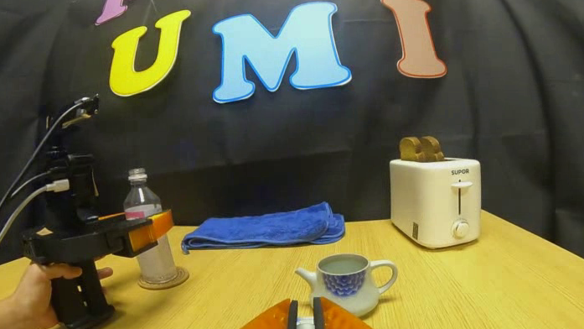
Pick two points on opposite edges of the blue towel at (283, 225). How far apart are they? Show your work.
Real size ≈ 34.7 cm
Edges: (191, 231), (344, 222)
Size in the image = √((344 - 191)² + (231 - 222)²) = 153 px
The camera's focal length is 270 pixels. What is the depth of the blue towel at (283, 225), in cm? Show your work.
Depth = focal length · real size / size in the image = 270 · 34.7 / 153 = 61.2 cm
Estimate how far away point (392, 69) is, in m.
0.602
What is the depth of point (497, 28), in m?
0.527
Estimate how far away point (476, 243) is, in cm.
41.1
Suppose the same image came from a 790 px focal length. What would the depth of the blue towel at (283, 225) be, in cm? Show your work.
Depth = focal length · real size / size in the image = 790 · 34.7 / 153 = 179.2 cm
